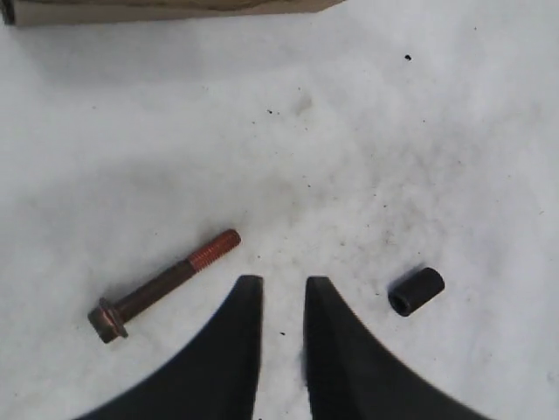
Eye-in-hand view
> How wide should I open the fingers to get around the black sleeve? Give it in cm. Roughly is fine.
2
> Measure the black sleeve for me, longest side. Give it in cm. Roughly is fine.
4
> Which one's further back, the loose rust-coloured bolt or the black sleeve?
black sleeve
